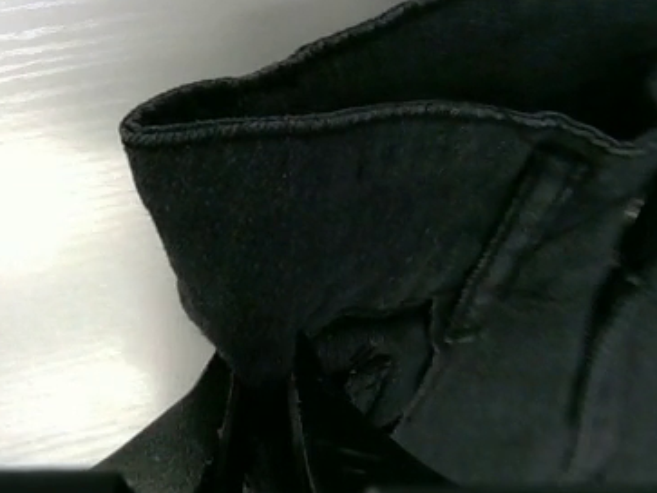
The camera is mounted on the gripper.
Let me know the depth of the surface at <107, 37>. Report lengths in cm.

Approximately 16.0 cm.

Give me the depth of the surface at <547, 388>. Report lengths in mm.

252 mm from the camera.

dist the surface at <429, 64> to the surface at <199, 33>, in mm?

Around 56 mm, point to point.

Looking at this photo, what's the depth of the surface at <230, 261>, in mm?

Looks like 132 mm.

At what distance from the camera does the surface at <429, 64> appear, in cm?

That's 17.6 cm.

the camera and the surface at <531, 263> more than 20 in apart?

no

